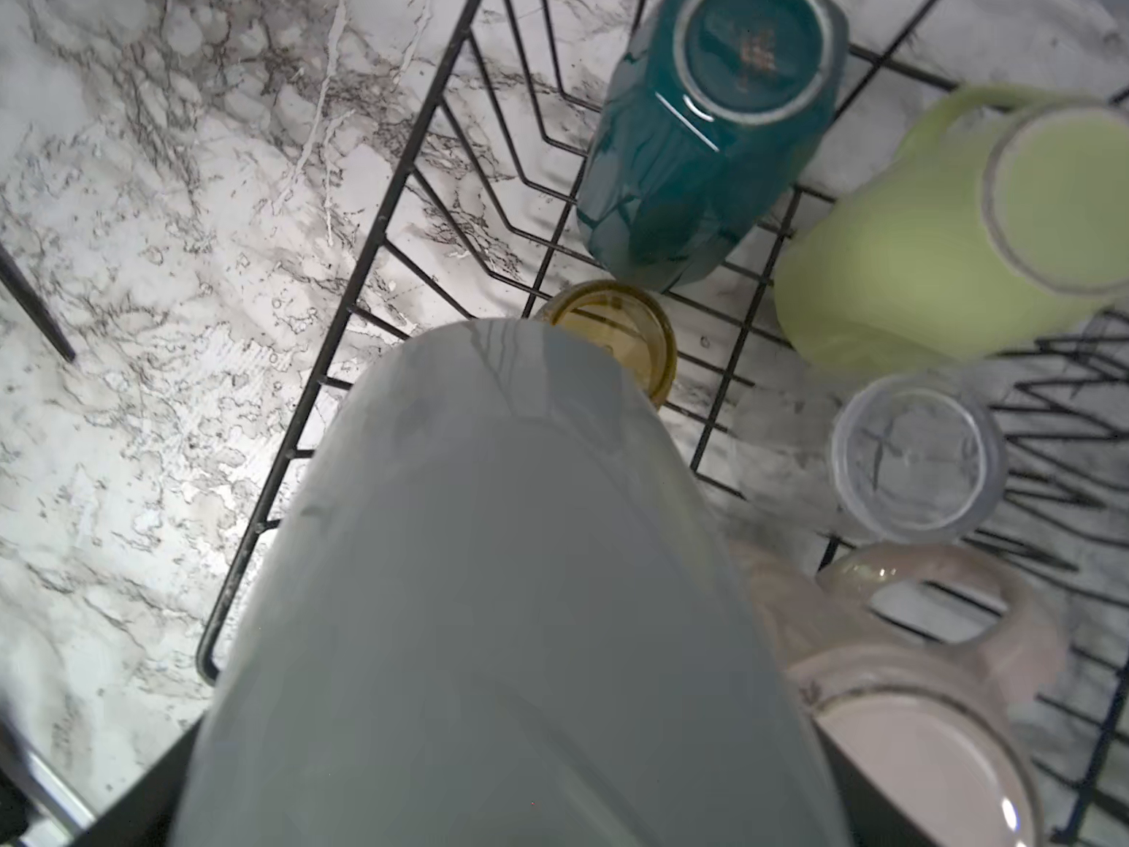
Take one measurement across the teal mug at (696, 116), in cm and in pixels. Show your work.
Physical size ≈ 6.9 cm
Opposite edges: (621, 60), (788, 186)
Size in pixels = √((788 - 621)² + (186 - 60)²) = 209 px
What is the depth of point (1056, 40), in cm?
27.4
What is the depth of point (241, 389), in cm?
29.3
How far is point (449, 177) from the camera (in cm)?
29.3
